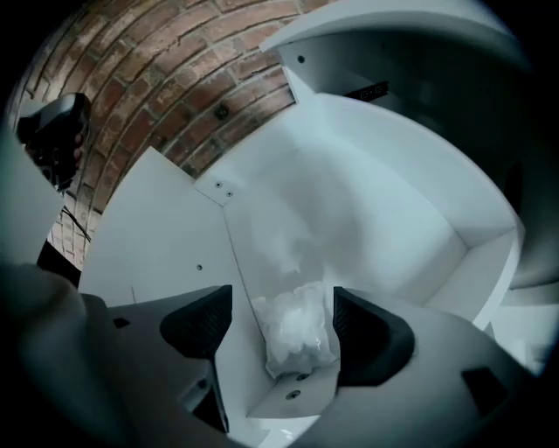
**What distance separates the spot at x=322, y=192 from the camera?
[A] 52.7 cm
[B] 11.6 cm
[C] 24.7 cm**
C

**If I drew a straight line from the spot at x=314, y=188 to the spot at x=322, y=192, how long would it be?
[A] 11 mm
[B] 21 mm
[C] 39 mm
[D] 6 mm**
B

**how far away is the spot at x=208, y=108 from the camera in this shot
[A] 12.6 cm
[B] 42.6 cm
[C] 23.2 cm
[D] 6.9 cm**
C

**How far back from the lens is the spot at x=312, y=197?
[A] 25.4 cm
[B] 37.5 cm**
A

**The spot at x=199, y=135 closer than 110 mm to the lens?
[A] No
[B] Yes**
A

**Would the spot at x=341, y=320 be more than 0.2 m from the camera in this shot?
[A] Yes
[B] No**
B

